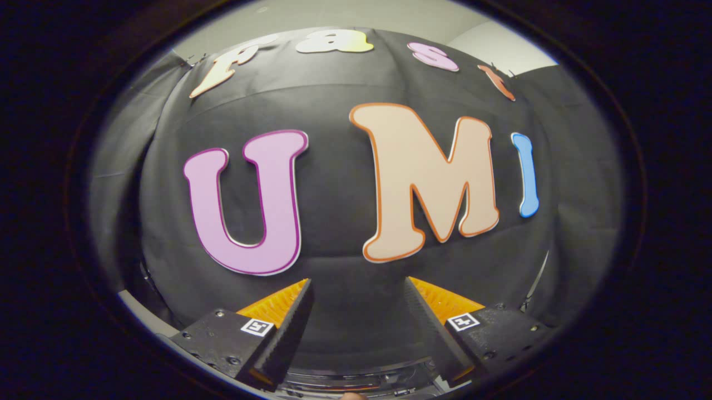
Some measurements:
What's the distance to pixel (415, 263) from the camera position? Pixel (415, 263) sits about 36.3 cm away.
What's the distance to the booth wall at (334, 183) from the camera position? The booth wall at (334, 183) sits about 32.8 cm away.
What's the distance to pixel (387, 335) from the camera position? Pixel (387, 335) sits about 36.4 cm away.
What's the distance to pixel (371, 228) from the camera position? Pixel (371, 228) sits about 34.3 cm away.
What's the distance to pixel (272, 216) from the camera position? Pixel (272, 216) sits about 31.9 cm away.
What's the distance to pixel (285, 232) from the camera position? Pixel (285, 232) sits about 32.4 cm away.
